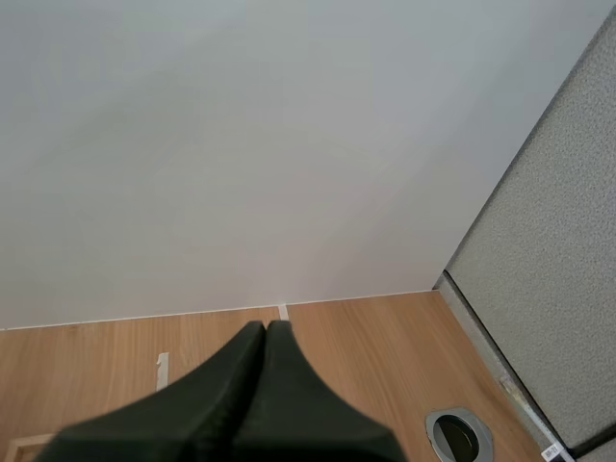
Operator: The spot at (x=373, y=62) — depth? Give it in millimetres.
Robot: About 327 millimetres.
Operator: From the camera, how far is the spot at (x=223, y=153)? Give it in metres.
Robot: About 0.358 metres.
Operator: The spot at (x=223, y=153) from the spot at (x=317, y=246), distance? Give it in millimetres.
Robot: About 182 millimetres.
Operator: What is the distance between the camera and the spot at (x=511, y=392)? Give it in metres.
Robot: About 0.431 metres.
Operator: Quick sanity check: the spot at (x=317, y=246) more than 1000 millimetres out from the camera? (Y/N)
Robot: N.
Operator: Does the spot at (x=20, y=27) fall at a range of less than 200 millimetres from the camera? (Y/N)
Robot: N.
